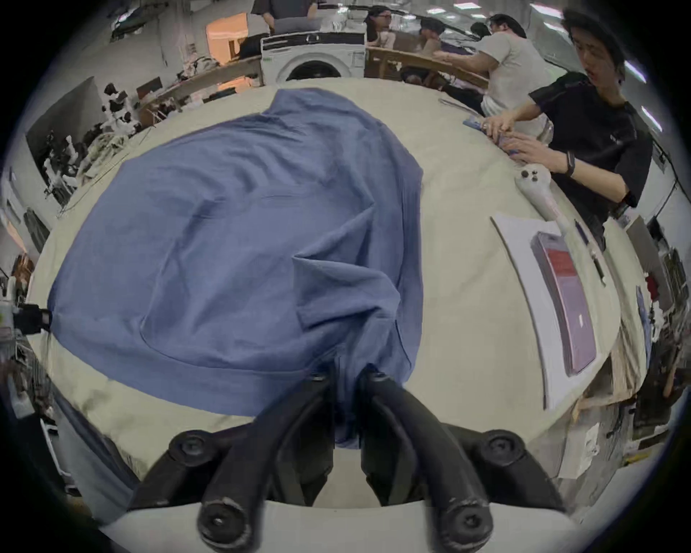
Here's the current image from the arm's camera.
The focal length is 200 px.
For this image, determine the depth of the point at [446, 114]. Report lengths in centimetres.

Around 37.4 centimetres

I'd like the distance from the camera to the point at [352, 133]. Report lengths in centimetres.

Around 22.8 centimetres

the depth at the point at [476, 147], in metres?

Around 0.281 metres

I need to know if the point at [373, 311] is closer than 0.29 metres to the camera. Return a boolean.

True

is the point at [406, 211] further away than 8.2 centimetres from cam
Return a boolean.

True

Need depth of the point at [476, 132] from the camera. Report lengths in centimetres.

Around 33.7 centimetres

